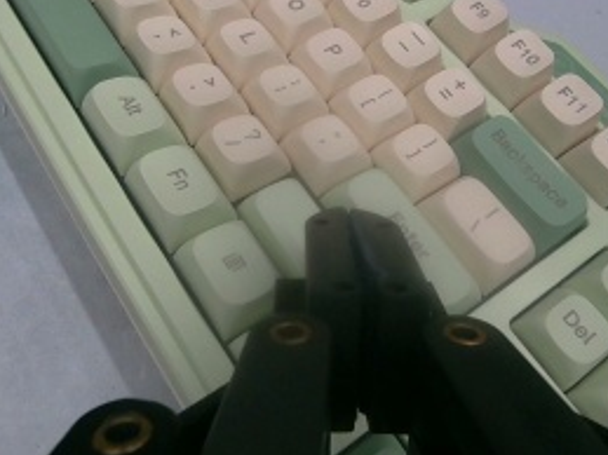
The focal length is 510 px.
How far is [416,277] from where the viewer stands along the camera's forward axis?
7.9 centimetres

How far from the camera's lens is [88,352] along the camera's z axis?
0.392 ft

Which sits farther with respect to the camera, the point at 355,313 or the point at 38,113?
the point at 38,113

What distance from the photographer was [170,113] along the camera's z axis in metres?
0.127

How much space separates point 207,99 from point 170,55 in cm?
1.7

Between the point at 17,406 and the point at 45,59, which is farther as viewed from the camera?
the point at 45,59

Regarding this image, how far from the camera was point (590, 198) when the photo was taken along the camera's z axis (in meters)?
0.134

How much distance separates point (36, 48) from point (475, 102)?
116 millimetres

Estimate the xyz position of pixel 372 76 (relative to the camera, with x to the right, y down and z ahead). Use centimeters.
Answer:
(1.8, -4.0, 13.7)

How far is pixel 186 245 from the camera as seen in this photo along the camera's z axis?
4.26 inches

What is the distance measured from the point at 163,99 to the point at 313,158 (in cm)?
4.1

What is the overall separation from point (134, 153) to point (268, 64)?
0.043 metres

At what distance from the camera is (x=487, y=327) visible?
2.81 inches

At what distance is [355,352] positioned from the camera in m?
0.077

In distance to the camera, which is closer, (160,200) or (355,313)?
(355,313)

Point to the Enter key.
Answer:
(402, 221)

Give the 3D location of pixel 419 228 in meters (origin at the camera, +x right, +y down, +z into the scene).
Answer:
(0.027, 0.000, 0.118)

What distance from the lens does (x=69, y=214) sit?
0.444ft
